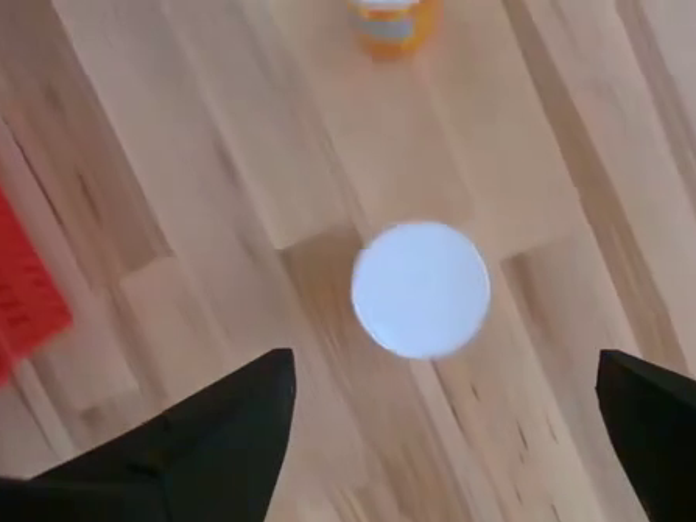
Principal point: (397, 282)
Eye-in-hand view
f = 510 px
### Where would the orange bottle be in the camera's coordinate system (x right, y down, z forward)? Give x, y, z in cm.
(-0.3, -9.2, 17.8)

